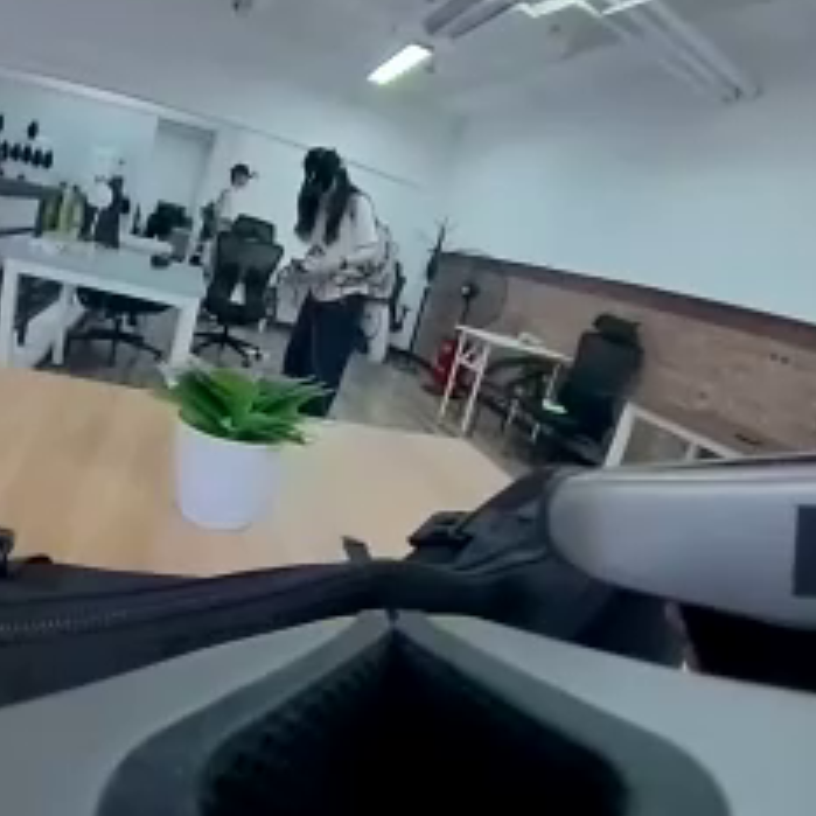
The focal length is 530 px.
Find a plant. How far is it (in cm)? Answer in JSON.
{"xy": [243, 408], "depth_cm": 45.4}
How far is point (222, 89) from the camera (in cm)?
513.5
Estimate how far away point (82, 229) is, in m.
2.86
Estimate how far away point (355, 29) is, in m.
4.90
